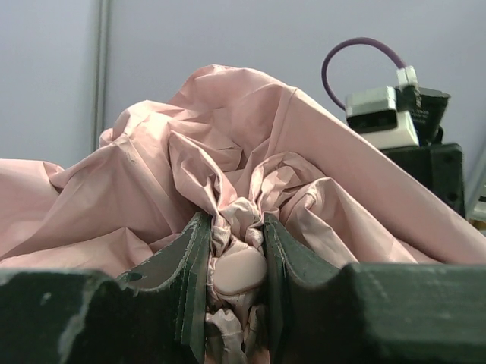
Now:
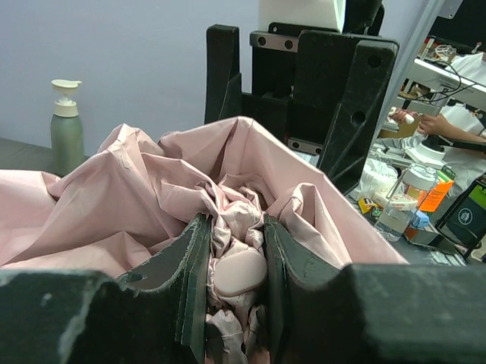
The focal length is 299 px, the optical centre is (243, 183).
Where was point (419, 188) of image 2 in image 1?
out of view
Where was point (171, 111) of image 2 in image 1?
hidden
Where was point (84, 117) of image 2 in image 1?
hidden
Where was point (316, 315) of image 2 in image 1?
on the gripper
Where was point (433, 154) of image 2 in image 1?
out of view
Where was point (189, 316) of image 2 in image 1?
on the gripper
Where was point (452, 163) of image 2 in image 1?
out of view
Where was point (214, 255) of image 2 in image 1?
moved
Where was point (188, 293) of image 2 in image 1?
on the gripper
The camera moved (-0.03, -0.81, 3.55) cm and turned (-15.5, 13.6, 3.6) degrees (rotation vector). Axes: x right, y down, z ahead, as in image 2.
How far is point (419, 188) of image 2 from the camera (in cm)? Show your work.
Same point in image 1: out of view, so can't triangulate
Estimated depth ≈ 68.6 cm
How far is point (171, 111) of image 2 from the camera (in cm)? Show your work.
Same point in image 1: hidden, so can't triangulate
Estimated depth ≈ 76.3 cm
